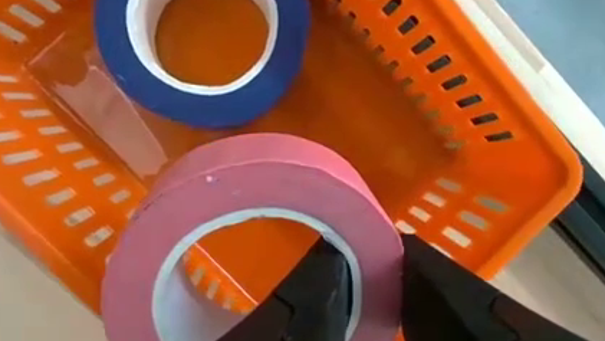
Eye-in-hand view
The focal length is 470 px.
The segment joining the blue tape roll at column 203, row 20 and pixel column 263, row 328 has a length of 5.0 inches.
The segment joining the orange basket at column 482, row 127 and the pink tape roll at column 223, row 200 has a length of 3.4 inches.
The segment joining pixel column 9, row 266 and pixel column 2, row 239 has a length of 0.4 inches.
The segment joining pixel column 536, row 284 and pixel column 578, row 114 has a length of 2.7 inches.
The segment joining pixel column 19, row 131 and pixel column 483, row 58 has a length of 4.9 inches.
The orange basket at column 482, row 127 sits 5.4 inches from the camera.
